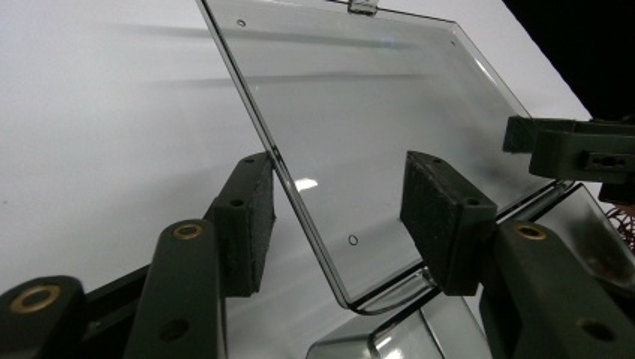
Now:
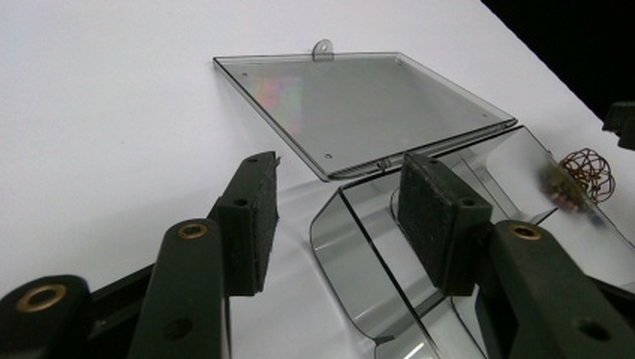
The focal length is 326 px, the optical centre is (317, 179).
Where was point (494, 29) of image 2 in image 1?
[519, 39]
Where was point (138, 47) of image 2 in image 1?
[61, 28]
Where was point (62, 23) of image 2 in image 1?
out of view
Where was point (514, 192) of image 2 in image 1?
hidden
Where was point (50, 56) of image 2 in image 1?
out of view
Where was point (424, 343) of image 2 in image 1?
out of view
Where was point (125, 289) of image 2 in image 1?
on the gripper
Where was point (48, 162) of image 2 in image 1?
out of view
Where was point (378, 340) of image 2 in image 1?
out of view
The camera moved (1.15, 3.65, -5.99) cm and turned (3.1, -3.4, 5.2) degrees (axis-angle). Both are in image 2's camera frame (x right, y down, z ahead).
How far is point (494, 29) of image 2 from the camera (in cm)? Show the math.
Match in image 1: (519, 39)
Lens distortion: small
Corrected for the turn = (519, 39) rotated by (-3.1, 3.4, -5.2) degrees = (528, 36)
Shift in x = 528 - 494 = 34 px
Pixels from centre = 528 - 317 = 211 px
Depth = (focal length * move right - pixels from centre * move ahead) / shift = (326 * 1.15 - 211 * (-5.99)) / 34 = (374.9 - (-1263.89)) / 34 = 1638.79 / 34 = 48.2 cm
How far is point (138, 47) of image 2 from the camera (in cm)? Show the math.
Match in image 1: (61, 28)
Lens distortion: small
Corrected for the turn = (61, 28) rotated by (-3.1, 3.4, -5.2) degrees = (85, 76)
Shift in x = 85 - 138 = -53 px
Pixels from centre = 85 - 317 = -232 px
Depth = (focal length * move right - pixels from centre * move ahead) / shift = (326 * 1.15 - (-232) * (-5.99)) / (-53) = (374.9 - 1389.68) / (-53) = -1014.78 / (-53) = 19.1 cm
